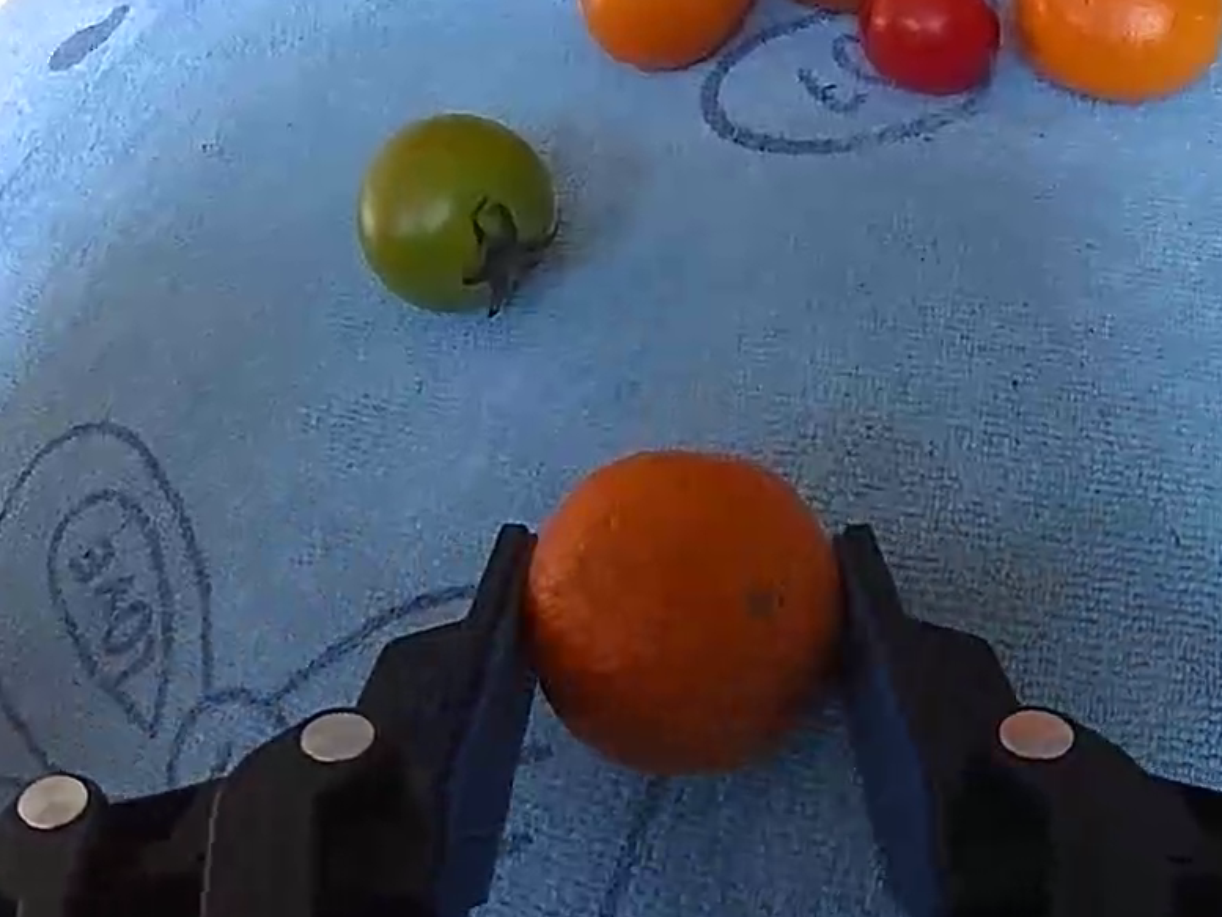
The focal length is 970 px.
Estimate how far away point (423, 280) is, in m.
0.160
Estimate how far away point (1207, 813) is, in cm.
6.6
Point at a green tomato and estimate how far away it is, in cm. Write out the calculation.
Location: (458, 213)
Endpoints: (389, 290), (516, 134)
Span in the image = sqrt((516 - 389)^2 + (290 - 134)^2) = 201 px
Actual span: about 3.4 cm
Distance = focal length * actual span / span in the image = 970 * 3.4 / 201 = 16.4 cm
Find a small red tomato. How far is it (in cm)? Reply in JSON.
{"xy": [927, 25], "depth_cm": 17.1}
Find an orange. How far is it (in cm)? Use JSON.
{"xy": [684, 614], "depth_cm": 9.7}
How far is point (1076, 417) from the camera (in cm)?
13.4
